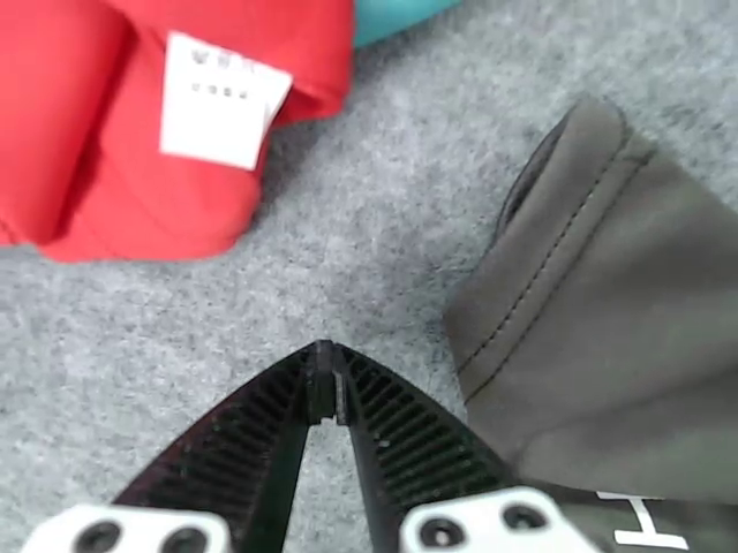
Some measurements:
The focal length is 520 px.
Q1. What is the distance between the camera and the red shirt at x=82, y=173? Don't use digits.
A1. one hundred three millimetres

Q2. Which is closer to the camera if you compare the white label at x=223, y=101 and point x=705, y=237?
A2. the white label at x=223, y=101

Q3. Is point x=646, y=317 or point x=573, y=89 the nearer one?
A3. point x=573, y=89

Q4. is point x=113, y=361 further away than 100 millimetres from cam
A4. yes

